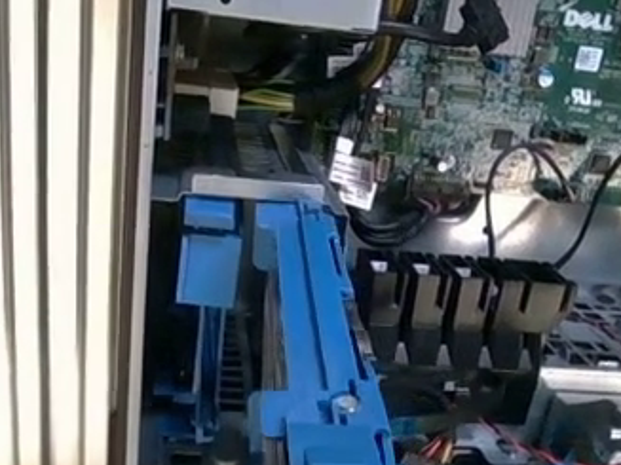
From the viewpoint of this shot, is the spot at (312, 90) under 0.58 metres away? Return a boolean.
true
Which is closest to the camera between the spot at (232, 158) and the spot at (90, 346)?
The nearer one is the spot at (232, 158).
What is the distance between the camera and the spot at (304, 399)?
It's roughly 0.147 metres from the lens.
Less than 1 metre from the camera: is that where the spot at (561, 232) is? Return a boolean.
true
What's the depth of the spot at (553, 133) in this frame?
0.410 metres.
